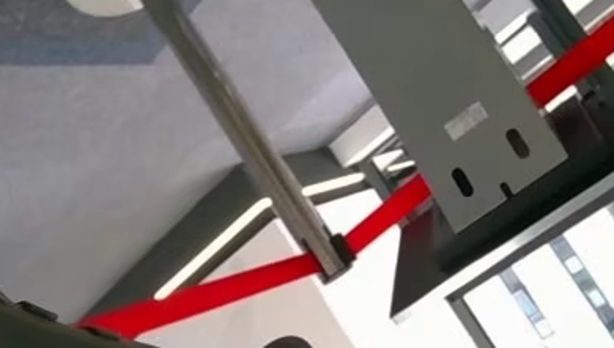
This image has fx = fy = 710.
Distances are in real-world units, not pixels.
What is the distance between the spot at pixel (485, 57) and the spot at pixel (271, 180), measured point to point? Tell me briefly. About 618 mm apart.
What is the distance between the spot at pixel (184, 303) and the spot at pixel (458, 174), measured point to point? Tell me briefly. About 478 mm apart.
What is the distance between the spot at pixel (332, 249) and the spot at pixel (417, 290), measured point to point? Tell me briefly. About 410 mm apart.
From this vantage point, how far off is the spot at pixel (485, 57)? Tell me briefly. About 1010 mm.
